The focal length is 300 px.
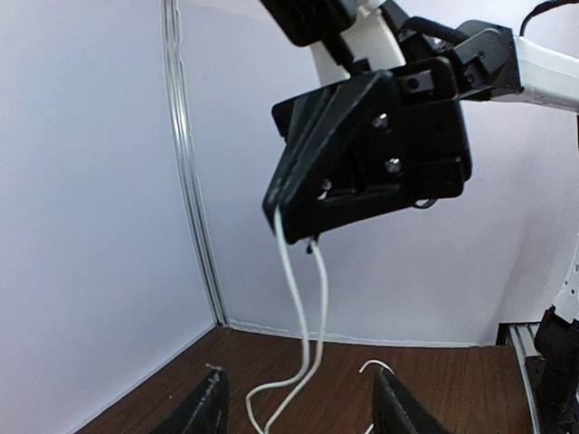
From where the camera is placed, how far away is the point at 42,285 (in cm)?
40.3

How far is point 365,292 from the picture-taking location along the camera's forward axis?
626 mm

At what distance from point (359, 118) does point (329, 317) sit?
2.037 ft

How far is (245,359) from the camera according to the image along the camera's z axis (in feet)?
1.959

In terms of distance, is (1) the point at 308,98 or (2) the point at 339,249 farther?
(2) the point at 339,249

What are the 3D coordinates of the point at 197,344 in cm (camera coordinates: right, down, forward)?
(-24.2, 28.9, 67.6)

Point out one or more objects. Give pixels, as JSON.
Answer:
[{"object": "white cable", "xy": [288, 271]}]

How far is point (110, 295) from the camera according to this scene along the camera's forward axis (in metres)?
0.531

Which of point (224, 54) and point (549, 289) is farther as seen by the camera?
point (224, 54)

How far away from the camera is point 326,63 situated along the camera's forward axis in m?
0.141

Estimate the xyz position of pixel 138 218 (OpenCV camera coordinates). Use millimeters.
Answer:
(-351, -16, 614)

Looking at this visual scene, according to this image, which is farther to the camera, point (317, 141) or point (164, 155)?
point (164, 155)

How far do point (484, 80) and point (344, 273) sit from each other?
50.3 centimetres

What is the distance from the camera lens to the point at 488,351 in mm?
462

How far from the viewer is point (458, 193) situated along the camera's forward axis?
13.3 cm

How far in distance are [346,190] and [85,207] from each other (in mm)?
562

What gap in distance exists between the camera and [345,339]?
2.090 feet

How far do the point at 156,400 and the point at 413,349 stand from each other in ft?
1.672
